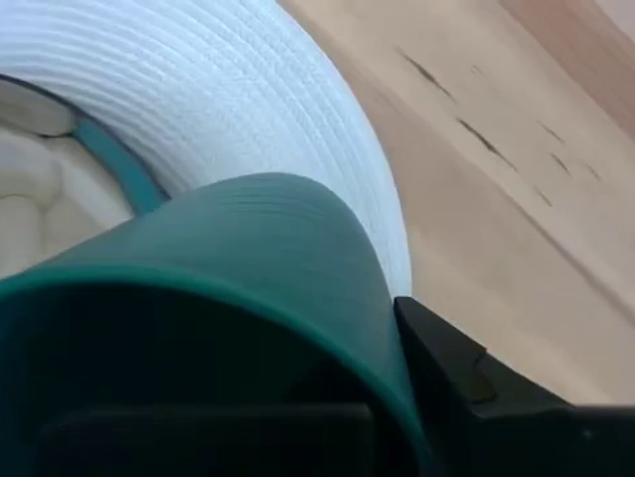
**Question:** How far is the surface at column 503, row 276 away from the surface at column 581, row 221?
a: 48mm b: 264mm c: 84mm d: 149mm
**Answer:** a

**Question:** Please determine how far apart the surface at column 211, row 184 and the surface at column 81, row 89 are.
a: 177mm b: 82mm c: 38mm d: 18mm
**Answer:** b

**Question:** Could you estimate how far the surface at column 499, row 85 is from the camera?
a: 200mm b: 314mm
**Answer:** a

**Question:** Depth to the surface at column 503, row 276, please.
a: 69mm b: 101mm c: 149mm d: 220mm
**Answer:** d

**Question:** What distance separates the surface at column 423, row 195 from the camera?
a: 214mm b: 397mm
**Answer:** a

